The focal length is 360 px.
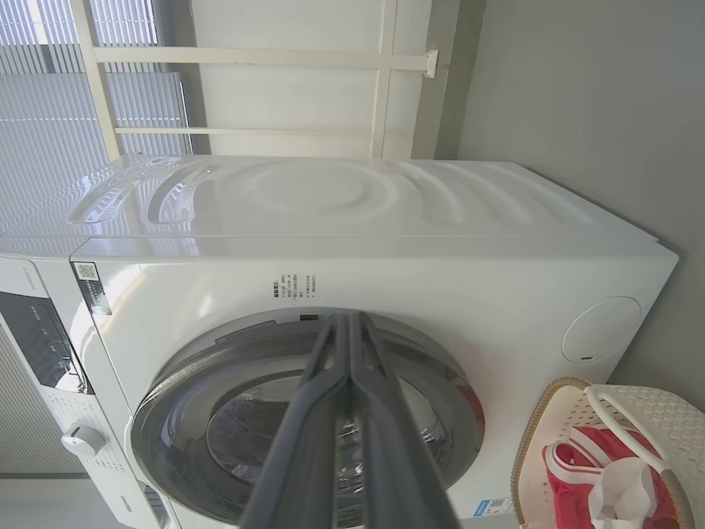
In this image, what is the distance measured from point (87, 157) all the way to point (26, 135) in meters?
0.184

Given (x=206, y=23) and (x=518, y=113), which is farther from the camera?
(x=206, y=23)

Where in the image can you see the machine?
(382, 205)

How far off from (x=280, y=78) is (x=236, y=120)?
17.7 cm

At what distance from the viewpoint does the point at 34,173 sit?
107.0 centimetres

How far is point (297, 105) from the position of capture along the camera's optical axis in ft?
3.407

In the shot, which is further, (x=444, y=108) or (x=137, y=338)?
(x=444, y=108)

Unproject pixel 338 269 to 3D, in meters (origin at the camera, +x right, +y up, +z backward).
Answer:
(-0.014, -0.005, -0.342)

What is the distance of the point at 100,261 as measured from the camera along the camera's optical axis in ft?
1.040

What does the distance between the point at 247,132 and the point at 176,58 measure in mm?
252

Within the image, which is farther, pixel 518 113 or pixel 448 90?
pixel 448 90

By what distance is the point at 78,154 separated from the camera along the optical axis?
1.065m

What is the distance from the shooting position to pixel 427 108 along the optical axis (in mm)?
1017

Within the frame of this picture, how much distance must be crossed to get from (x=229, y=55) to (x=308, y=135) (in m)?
0.296

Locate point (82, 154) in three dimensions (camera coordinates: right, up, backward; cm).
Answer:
(-84.6, 34.5, -106.7)

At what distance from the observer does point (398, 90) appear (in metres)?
1.055

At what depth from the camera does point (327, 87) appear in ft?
3.358

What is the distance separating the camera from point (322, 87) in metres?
1.022
